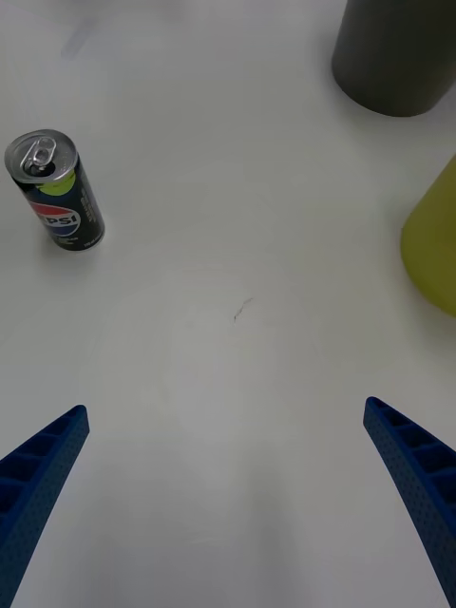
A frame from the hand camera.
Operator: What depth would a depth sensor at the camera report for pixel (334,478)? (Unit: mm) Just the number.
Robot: 311
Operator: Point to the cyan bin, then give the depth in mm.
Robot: can't see any cyan bin
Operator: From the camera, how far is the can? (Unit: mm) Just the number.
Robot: 278
